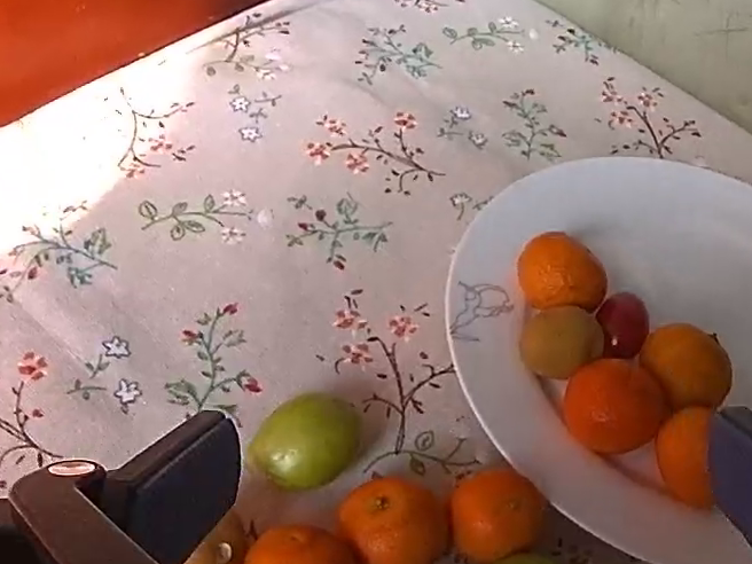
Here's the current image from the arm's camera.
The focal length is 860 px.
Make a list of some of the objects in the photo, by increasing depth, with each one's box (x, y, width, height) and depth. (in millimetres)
green fruit: [246, 393, 115, 98], 240 mm
green fruit: [519, 307, 86, 72], 284 mm
red grape: [595, 292, 55, 67], 302 mm

